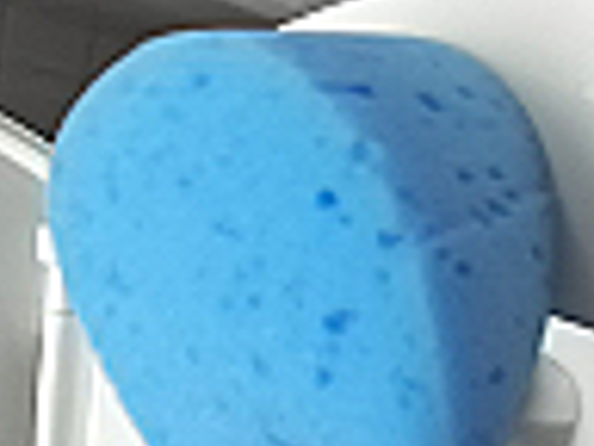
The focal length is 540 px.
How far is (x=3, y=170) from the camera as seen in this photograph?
10.66 inches

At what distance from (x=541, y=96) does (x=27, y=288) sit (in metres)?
0.260

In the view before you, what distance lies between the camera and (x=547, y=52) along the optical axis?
11.9 cm

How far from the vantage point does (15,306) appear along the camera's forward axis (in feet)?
0.920

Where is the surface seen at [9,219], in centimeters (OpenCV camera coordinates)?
(-14.3, -0.1, 27.5)

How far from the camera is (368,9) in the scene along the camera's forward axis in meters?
0.150

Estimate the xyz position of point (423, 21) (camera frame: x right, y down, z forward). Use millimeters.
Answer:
(33, -52, 139)

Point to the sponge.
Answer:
(293, 269)

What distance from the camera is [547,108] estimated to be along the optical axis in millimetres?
120

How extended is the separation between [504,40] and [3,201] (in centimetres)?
24.5

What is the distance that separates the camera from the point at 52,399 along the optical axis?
0.273 meters

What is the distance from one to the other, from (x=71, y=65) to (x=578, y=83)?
0.513 m

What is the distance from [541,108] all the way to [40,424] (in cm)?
27.5

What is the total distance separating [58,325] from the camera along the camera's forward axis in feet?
0.897

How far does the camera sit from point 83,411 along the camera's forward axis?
0.274 meters
